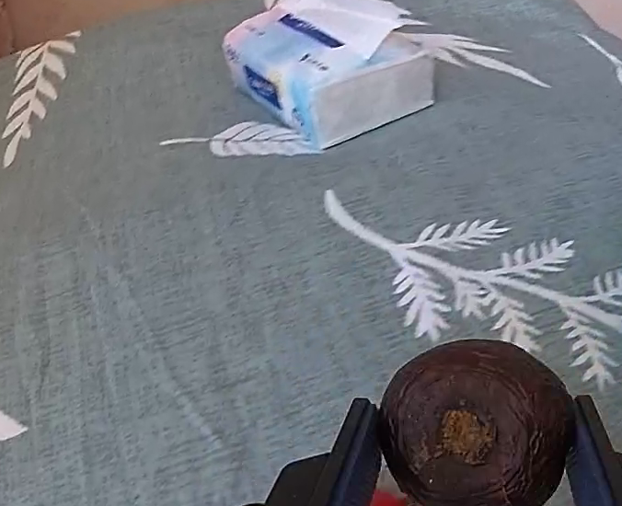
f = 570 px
Does the dark brown wrinkly fruit at pixel <476, 431> or the tissue box at pixel <331, 85> sit farther from the camera?
The tissue box

Does the grey-green tablecloth at pixel <129, 250> or the spot at <112, 504> sit farther from the camera?
The grey-green tablecloth at pixel <129, 250>

Does the spot at <216, 152> or the spot at <30, 124> sit farther from the camera?
The spot at <30, 124>

Does the spot at <396, 302> or the spot at <157, 161> sit farther from the camera?
The spot at <157, 161>

Does the spot at <201, 444> or the spot at <567, 56> sit farther from the camera?
The spot at <567, 56>

what is distance between the grey-green tablecloth at pixel <129, 250> and the tissue box at pixel <331, 85>
Approximately 14.2 cm

